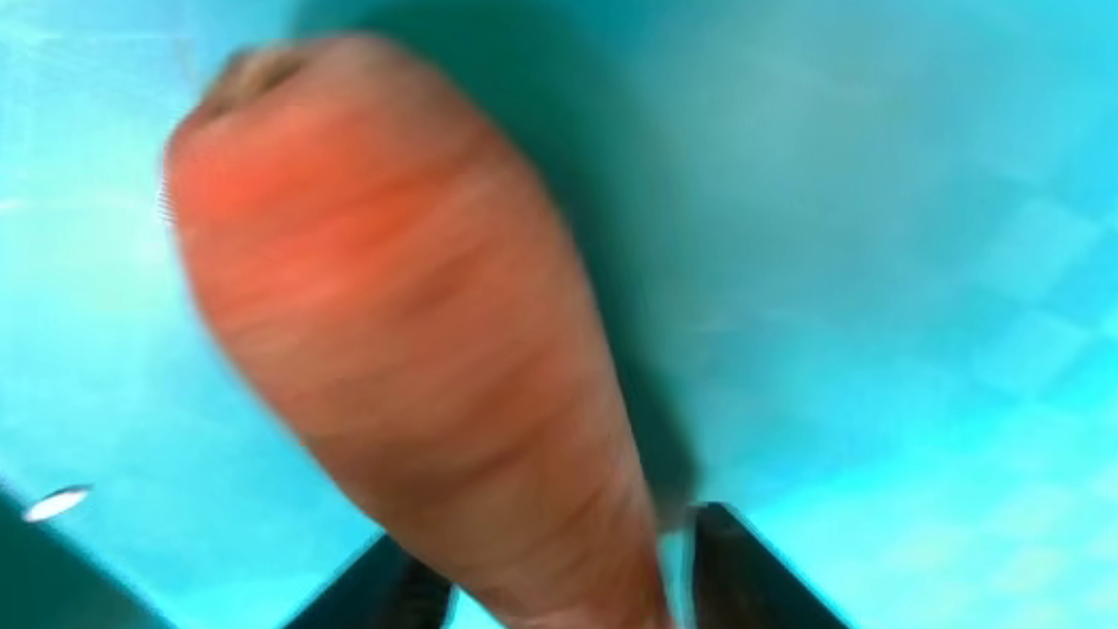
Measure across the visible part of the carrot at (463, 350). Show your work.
True size ≈ 3.1 cm
Edge pixels: (328, 470), (575, 252)
Size in the image = √((575 - 328)² + (470 - 252)²) = 329 px
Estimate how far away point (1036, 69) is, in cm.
7.3
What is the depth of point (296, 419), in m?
0.06
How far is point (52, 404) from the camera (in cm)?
7.7
